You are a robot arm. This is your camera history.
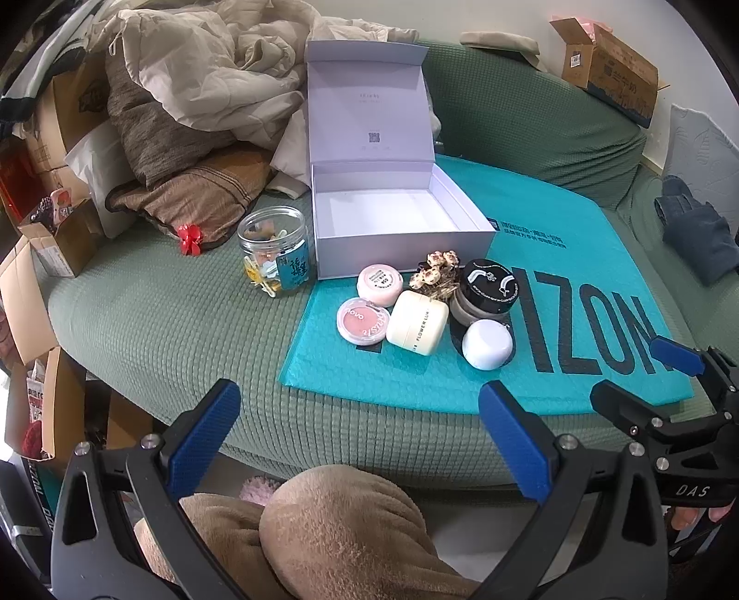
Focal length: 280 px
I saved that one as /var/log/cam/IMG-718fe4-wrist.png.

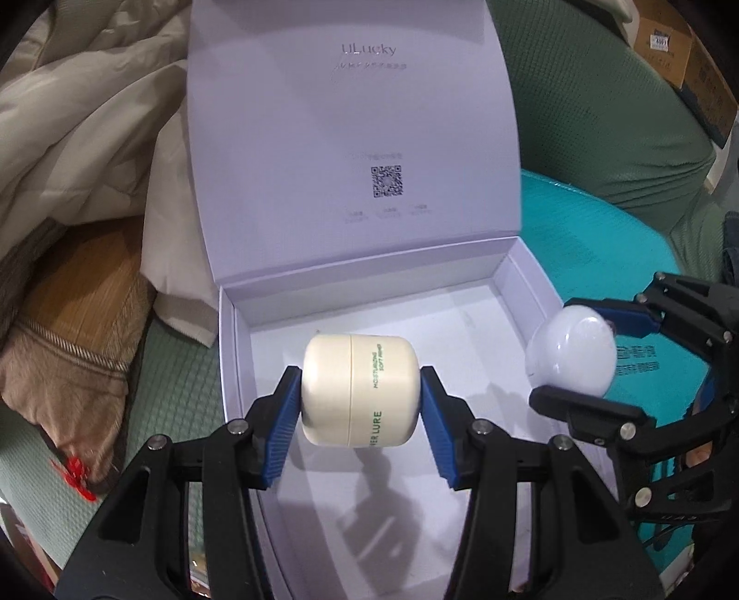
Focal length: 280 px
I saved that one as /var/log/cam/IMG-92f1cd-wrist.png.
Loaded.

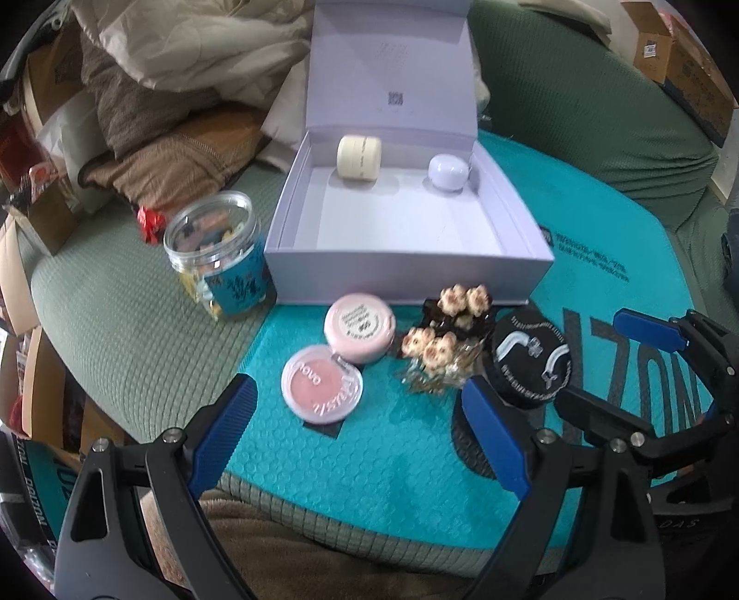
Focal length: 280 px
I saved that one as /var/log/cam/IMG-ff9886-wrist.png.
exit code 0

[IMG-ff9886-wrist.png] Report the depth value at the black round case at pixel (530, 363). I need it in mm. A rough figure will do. 145 mm
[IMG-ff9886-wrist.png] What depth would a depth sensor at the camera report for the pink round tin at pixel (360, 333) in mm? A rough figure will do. 186 mm
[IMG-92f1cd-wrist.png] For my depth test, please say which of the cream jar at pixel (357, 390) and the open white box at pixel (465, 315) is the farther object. the open white box
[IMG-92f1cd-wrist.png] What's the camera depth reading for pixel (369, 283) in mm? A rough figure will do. 190 mm
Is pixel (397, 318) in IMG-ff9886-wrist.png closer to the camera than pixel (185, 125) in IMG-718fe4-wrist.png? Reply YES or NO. YES
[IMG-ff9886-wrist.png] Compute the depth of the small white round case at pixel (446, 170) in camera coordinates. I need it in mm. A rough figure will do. 290 mm
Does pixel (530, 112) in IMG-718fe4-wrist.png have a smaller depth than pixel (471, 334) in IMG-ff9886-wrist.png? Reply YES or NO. NO
